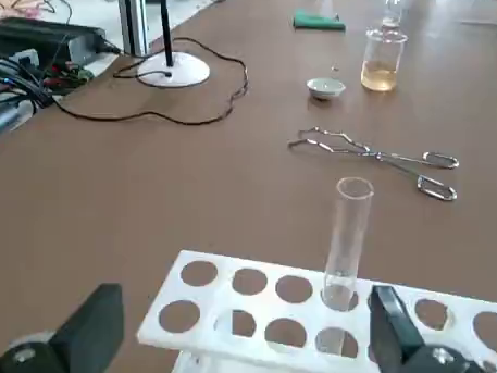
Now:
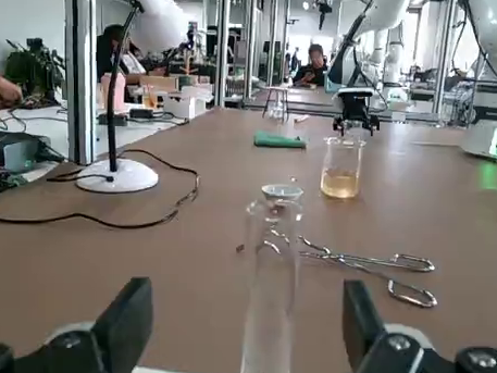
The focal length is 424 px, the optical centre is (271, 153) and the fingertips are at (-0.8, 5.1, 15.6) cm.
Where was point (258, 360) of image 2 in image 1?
[340, 261]
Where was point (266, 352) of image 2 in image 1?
[346, 256]
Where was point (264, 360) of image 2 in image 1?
[344, 261]
